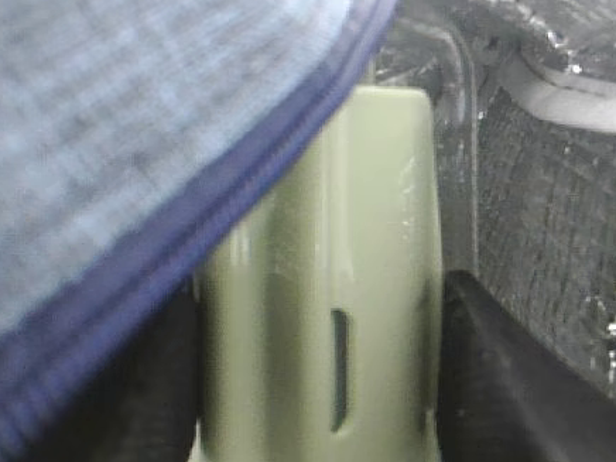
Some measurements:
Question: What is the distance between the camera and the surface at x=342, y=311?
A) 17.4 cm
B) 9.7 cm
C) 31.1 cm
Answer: B

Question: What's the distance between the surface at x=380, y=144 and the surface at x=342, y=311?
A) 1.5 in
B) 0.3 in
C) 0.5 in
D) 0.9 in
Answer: D

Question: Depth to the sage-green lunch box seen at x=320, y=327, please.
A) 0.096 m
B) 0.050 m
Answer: A

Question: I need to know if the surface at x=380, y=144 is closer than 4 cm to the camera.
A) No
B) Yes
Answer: A

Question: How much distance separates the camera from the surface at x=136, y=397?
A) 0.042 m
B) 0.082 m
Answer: B

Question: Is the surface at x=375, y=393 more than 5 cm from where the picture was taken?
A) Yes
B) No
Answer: A

